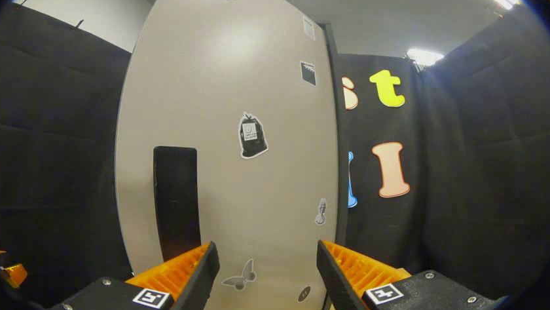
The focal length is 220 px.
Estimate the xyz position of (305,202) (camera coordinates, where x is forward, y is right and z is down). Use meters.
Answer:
(0.294, 0.044, 0.078)

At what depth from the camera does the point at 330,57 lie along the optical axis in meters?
0.392

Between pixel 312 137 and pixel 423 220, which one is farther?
pixel 423 220

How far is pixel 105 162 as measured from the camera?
0.760 meters

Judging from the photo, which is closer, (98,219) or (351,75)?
(98,219)

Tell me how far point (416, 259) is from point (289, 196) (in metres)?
1.014

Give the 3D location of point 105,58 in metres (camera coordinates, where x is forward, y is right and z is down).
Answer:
(0.766, -0.953, -0.620)

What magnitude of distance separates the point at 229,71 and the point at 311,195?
8.86 inches

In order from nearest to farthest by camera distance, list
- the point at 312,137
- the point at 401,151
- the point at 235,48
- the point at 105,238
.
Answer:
1. the point at 235,48
2. the point at 312,137
3. the point at 105,238
4. the point at 401,151

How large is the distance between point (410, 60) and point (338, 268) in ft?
5.147

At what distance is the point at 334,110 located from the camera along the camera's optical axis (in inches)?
15.04

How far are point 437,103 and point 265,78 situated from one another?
1.100 meters

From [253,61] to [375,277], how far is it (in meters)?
0.266

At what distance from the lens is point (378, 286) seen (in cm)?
7.7

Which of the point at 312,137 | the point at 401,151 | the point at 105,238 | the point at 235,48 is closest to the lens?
the point at 235,48

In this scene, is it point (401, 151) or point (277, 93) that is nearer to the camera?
point (277, 93)

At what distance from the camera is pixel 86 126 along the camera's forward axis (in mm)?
663

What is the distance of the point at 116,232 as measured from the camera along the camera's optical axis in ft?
2.300

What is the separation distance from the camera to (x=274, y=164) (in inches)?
9.83

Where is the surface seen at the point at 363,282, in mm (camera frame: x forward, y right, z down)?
(86, 48, 77)

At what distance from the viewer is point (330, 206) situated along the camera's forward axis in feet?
1.140

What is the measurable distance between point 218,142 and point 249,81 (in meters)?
0.092

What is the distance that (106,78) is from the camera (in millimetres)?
800
